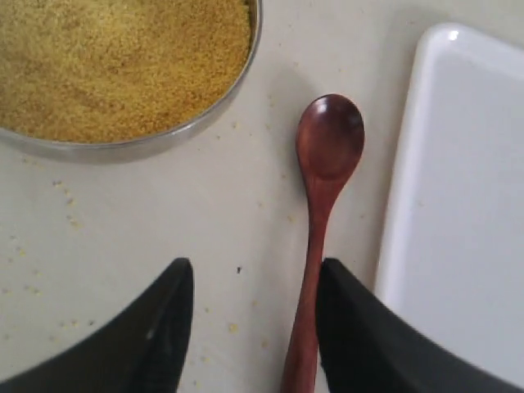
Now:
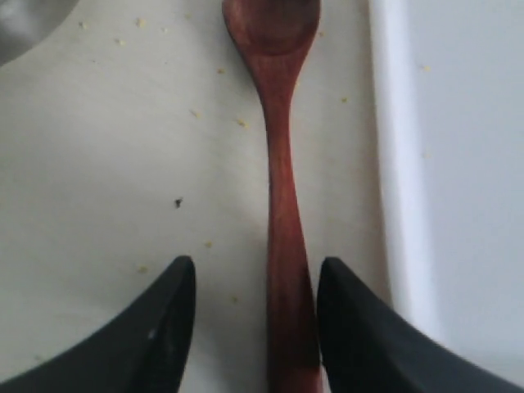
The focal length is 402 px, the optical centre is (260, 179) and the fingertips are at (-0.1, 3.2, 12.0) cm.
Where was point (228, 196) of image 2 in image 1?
[272, 270]
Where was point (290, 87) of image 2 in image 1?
[330, 205]
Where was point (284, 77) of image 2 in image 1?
[328, 197]
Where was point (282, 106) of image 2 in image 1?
[323, 219]
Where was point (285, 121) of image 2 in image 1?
[323, 230]
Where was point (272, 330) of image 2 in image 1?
[286, 377]
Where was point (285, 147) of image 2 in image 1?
[320, 250]
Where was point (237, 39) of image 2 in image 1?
[301, 159]
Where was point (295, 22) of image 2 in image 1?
[343, 159]
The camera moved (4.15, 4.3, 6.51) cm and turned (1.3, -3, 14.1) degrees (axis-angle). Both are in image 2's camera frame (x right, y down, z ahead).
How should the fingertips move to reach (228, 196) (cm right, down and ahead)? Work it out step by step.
In image 1: (272, 270)
Lens distortion: small
Without the rotation = (272, 270) rotated by (-1.3, 3, -14.1) degrees = (316, 272)
Shift in x = 316 − 228 = 88 px
Pixels from centre = 316 − 260 = 56 px
Depth = (focal length × move right − pixels from centre × move ahead) / shift = (402 × 4.15 − 56 × 6.51) / 88 = (1668.3 − 364.56) / 88 = 1303.74 / 88 = 14.8 cm
Right of the camera = (x − centre x) × depth / focal length = (228 − 260) × 14.8 / 402 = -1.2 cm
Down from the camera = (y − centre y) × depth / focal length = (196 − 179) × 14.8 / 402 = 0.6 cm
Offset = (right, down, depth) − fingertips = (-1.2, 0.6, 14.8) − (-0.1, 3.2, 12.0) = (-1.1, -2.6, 2.8) cm
Would the fingertips close on that exact spot? no
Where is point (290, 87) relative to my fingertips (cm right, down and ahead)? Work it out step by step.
In image 1: (330, 205)
Lens distortion: small
Without the rotation = (330, 205) rotated by (-1.3, 3, -14.1) degrees = (357, 194)
Shift in y = 194 − 87 = 107 px
Pixels from centre = 194 − 179 = 15 px
Depth = (focal length × move down − pixels from centre × move ahead) / shift = (402 × 4.3 − 15 × 6.51) / 107 = (1728.6 − 97.65) / 107 = 1630.95 / 107 = 15.2 cm
Right of the camera = (x − centre x) × depth / focal length = (290 − 260) × 15.2 / 402 = 1.1 cm
Down from the camera = (y − centre y) × depth / focal length = (87 − 179) × 15.2 / 402 = -3.5 cm
Offset = (right, down, depth) − fingertips = (1.1, -3.5, 15.2) − (-0.1, 3.2, 12.0) = (1.2, -6.7, 3.2) cm
Would the fingertips close on that exact spot? no
